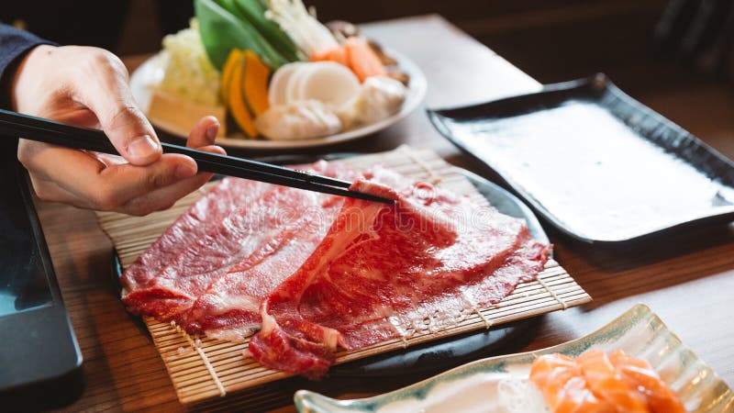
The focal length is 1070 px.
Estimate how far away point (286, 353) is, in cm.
54.8
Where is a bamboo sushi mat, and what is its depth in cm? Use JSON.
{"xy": [240, 373], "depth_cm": 54.5}
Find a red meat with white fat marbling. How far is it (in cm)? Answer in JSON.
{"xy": [392, 273], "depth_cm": 61.1}
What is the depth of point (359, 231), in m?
0.611
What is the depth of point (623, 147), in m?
0.783
